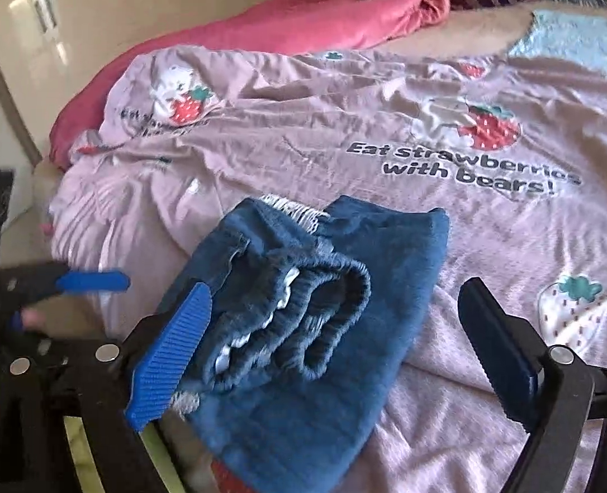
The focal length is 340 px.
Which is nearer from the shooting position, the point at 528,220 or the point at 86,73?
the point at 528,220

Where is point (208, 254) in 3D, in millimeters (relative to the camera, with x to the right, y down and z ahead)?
(-78, 8, 276)

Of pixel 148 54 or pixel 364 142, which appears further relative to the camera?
pixel 148 54

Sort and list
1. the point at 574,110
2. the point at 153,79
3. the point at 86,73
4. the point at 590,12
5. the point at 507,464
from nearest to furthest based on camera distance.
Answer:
the point at 507,464 → the point at 574,110 → the point at 153,79 → the point at 590,12 → the point at 86,73

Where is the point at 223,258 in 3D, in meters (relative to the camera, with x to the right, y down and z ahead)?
(-0.063, 0.010, 0.268)

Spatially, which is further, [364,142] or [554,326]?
[364,142]

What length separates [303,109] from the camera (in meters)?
0.514

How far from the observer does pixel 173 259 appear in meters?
0.351

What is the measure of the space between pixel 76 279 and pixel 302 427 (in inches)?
7.57

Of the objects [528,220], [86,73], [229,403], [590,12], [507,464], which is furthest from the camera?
[86,73]

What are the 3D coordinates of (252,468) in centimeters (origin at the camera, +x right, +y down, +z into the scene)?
(-3.3, 13.5, 17.5)

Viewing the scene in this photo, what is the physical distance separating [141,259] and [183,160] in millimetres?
211

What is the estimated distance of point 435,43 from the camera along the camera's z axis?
725 mm

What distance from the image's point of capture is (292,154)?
434mm

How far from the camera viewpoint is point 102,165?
24.00 inches

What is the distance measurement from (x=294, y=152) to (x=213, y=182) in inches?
4.54

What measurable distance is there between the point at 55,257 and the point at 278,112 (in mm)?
458

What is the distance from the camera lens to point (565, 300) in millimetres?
186

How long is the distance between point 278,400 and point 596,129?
0.432 meters

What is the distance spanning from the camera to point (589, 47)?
0.520m

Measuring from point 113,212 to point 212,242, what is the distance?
28.4 centimetres

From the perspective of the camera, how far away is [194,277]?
0.267 meters

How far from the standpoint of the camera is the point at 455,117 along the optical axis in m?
0.386
